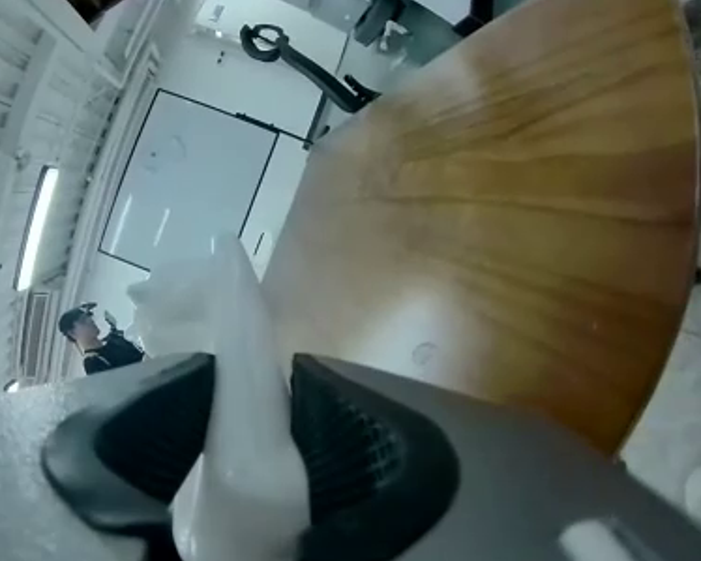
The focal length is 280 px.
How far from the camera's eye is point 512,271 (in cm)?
21.1

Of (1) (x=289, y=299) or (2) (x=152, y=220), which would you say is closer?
(1) (x=289, y=299)

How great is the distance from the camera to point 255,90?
2.789 metres

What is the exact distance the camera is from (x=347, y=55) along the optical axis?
111.42 inches

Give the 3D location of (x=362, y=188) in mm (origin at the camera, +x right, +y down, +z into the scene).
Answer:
(26, -155, 481)

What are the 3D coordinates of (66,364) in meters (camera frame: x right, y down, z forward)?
(-3.645, 1.432, 2.628)

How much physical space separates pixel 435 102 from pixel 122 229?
1.867 meters

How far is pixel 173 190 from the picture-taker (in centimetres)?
145.7

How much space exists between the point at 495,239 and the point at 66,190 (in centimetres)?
365.8

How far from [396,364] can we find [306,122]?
346.9 cm

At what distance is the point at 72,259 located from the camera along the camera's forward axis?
2.150m

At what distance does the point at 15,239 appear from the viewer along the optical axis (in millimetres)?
1419

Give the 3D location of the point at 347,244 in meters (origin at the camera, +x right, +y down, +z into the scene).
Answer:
(-0.004, -0.058, 0.475)

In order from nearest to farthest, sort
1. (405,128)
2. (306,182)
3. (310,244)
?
(405,128) < (310,244) < (306,182)

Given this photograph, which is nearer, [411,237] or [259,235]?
[411,237]

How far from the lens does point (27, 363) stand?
1884mm

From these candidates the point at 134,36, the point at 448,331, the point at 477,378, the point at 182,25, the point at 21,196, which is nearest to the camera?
the point at 477,378

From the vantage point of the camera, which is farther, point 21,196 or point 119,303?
point 119,303

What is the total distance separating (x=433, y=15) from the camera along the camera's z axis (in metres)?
1.206

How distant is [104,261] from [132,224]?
6.338ft

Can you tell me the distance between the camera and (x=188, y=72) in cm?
242.6

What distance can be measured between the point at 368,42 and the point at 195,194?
1.867 metres

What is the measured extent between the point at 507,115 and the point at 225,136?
1749 mm
